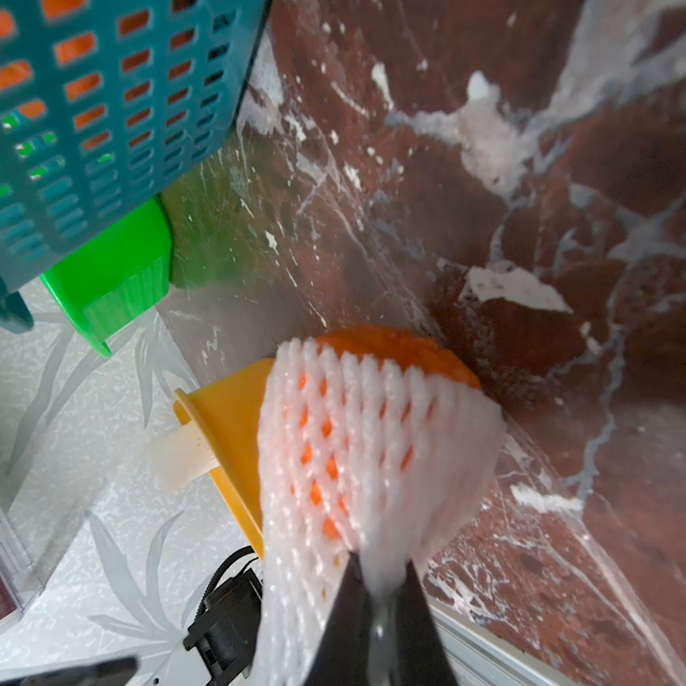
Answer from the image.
the green basket at (109, 282) is the destination; in depth from the camera, the teal basket at (25, 115) goes farther
For the green basket at (109, 282) to be centred across the width of the image, it must move to the right.
The correct sideways move for the gripper to avoid the teal basket at (25, 115) is to the right.
